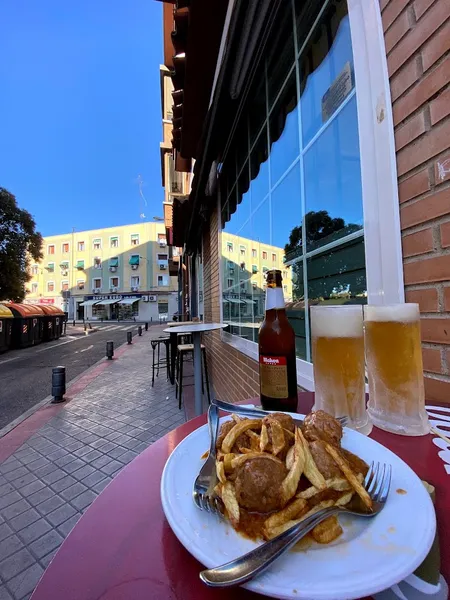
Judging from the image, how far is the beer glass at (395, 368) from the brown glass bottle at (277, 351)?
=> 16.3 cm
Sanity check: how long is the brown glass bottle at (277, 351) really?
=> 21.7 cm
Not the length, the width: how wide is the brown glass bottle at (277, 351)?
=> 5.4 cm
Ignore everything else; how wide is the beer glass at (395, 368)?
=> 7.2 cm
